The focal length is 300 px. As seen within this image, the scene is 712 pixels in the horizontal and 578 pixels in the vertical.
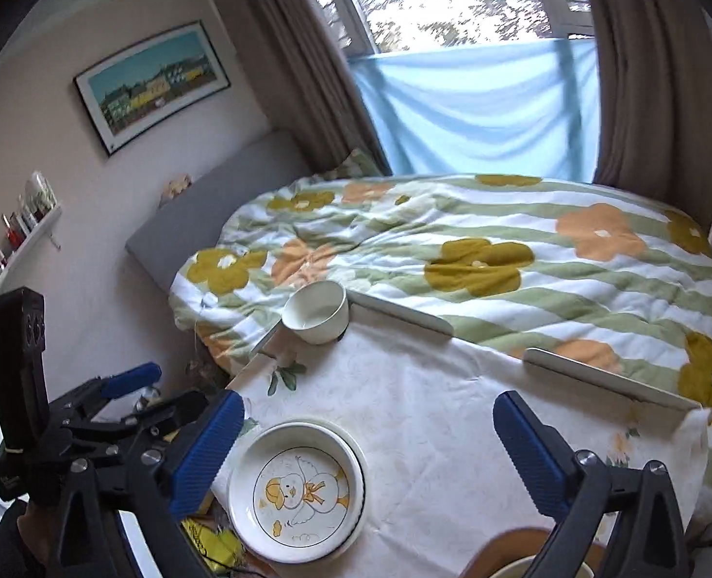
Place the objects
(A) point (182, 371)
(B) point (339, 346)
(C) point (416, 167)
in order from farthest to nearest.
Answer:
(C) point (416, 167)
(A) point (182, 371)
(B) point (339, 346)

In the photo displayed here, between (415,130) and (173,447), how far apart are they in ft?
5.517

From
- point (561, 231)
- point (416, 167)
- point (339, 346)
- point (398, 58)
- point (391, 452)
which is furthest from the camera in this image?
point (416, 167)

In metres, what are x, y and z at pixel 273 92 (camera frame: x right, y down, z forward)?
(-0.503, -1.193, 1.460)

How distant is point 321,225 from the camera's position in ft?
3.766

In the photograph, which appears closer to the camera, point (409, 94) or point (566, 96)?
point (566, 96)

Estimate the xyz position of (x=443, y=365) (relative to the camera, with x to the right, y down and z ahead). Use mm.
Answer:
(116, 102, 376)

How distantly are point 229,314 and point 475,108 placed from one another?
1.404m

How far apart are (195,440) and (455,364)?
351 mm

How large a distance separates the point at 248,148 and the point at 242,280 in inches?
34.73

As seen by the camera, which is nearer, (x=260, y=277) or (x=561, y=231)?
(x=561, y=231)

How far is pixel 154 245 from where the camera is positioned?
109.4cm

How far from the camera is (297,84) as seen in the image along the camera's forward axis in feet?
4.600

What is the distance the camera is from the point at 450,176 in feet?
3.724

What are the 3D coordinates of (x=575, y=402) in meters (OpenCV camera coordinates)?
(0.259, 0.130, 0.262)

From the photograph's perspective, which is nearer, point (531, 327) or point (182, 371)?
point (531, 327)

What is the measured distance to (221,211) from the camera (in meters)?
1.327

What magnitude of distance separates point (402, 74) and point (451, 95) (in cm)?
27.6

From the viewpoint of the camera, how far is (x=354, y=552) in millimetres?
227

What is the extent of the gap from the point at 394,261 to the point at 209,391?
1117mm

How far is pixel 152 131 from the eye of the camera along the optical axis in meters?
1.072

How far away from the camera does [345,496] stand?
0.273 m

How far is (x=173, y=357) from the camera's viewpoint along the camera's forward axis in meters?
1.336
